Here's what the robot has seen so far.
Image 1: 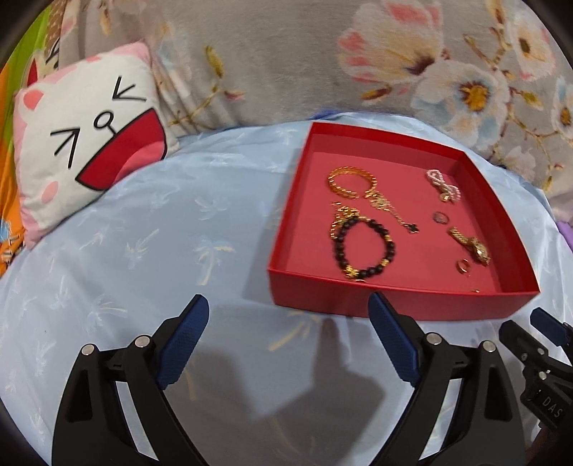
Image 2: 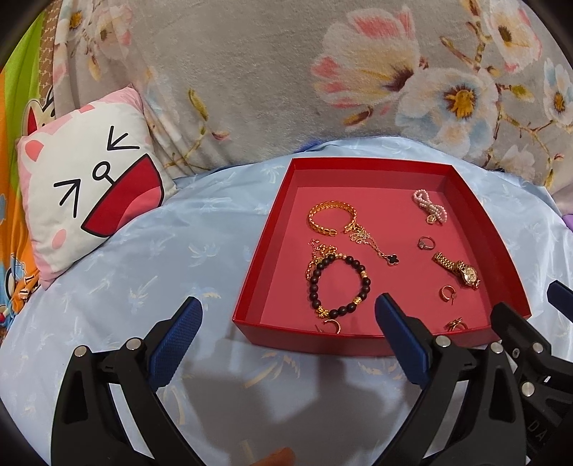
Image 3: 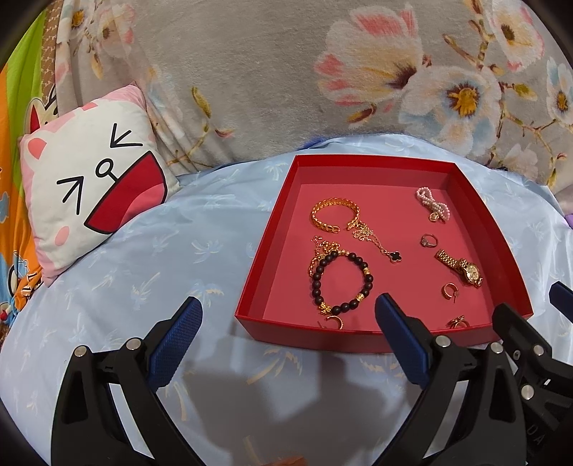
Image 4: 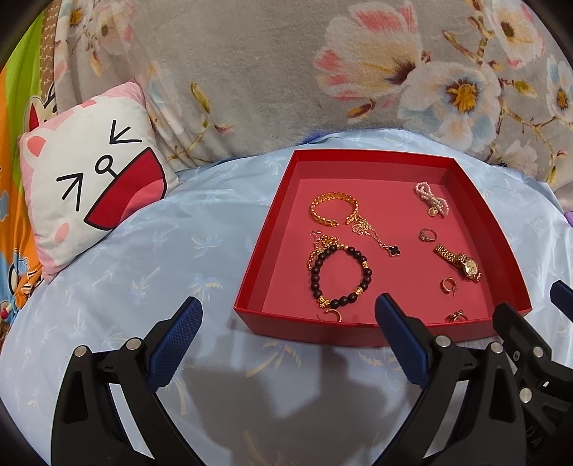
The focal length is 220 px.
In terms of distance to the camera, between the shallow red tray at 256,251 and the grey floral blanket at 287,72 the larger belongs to the grey floral blanket.
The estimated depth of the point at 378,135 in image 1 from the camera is 26.8 cm.
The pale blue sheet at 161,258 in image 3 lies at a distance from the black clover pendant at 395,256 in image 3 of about 28.6 cm.
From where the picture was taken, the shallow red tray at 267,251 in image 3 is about 19.4 cm away.
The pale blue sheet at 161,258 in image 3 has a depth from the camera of 26.3 cm.
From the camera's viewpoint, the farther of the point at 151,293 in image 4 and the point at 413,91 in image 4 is the point at 413,91 in image 4.
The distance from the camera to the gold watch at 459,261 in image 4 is 17.3 cm.
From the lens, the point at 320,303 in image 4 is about 18.0 cm away.
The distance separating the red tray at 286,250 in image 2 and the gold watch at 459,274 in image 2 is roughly 19.2 cm.
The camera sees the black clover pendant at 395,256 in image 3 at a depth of 20.6 cm.
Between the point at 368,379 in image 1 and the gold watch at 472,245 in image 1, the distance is 18.0 cm.
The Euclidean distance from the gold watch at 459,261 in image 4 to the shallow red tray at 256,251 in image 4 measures 20.3 cm.
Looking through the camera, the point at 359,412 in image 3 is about 10.8 cm away.
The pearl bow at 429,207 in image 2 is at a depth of 24.2 cm.
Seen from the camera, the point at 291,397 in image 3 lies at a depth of 12.5 cm.
